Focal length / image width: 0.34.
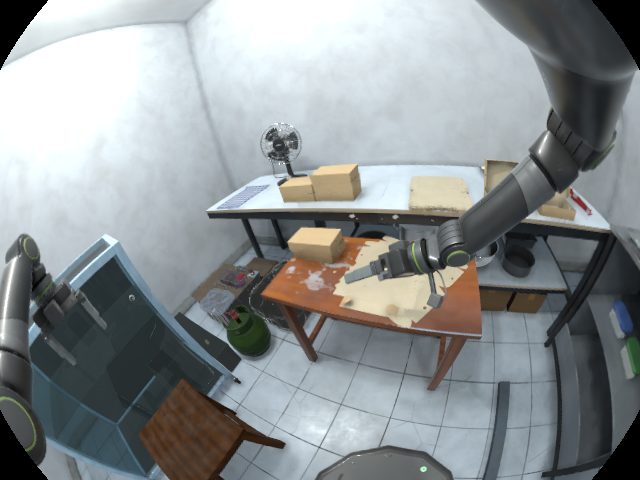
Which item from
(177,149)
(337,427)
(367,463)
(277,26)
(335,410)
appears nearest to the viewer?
(367,463)

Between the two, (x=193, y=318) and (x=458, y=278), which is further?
(x=193, y=318)

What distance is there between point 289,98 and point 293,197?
2.742 ft

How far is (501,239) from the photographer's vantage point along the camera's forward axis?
3.537 feet

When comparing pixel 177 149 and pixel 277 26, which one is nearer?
pixel 277 26

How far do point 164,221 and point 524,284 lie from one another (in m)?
2.448

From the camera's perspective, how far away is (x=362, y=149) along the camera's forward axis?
1.331 metres

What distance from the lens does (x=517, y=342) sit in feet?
2.561

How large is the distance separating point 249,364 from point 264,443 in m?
0.607

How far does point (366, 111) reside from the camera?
1.168 meters

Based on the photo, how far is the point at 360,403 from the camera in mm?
837

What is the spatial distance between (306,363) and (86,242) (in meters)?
1.670

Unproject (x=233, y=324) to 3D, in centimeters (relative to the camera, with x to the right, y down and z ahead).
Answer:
(-50.2, 49.0, 113.5)

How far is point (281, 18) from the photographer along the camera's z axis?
3.036 ft

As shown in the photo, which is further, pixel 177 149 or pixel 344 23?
pixel 177 149

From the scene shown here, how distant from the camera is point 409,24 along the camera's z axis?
0.716 meters

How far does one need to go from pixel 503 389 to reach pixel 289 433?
41.89 inches

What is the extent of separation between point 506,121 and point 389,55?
77.6 cm

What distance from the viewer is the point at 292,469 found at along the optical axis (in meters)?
0.585

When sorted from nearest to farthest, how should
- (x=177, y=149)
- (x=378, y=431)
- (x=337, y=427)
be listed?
(x=378, y=431) → (x=337, y=427) → (x=177, y=149)

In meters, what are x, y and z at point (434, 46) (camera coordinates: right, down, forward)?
(0.631, -1.067, 0.745)

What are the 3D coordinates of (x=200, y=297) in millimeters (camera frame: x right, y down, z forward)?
(-856, 412, 1368)

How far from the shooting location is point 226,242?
81.43 inches
